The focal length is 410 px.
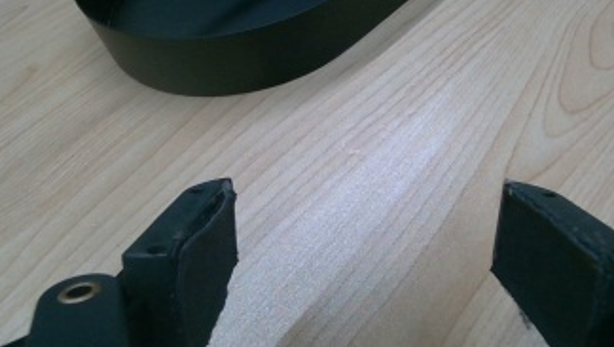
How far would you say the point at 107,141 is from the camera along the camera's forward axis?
18.0 centimetres

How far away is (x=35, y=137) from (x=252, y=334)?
0.139 meters

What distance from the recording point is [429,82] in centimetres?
17.2

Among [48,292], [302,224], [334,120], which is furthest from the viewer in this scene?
[334,120]

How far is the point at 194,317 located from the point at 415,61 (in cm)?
14.8

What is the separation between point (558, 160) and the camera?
14.2 cm

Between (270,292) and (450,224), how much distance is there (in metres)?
0.063

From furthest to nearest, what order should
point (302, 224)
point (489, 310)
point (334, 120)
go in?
point (334, 120) > point (302, 224) > point (489, 310)

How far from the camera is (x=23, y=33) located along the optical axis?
0.785ft

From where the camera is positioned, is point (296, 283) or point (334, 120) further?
point (334, 120)

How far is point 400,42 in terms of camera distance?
0.622 ft

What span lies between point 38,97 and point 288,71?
4.90 inches

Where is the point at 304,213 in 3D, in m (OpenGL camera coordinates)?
(-0.001, -0.014, -0.145)

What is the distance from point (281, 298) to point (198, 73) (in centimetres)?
10.2

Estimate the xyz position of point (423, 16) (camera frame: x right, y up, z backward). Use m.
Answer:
(0.057, 0.076, -0.198)

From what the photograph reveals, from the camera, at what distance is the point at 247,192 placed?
0.154 meters

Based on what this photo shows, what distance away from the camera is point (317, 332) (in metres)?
0.121

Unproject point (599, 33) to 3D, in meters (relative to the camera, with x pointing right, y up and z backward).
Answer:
(0.129, 0.062, -0.175)

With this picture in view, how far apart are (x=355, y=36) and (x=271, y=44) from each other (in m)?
0.044

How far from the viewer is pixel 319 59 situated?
0.604ft

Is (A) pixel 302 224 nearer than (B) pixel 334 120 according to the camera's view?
Yes

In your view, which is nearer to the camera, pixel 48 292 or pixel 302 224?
pixel 48 292

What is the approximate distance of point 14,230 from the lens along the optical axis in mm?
159
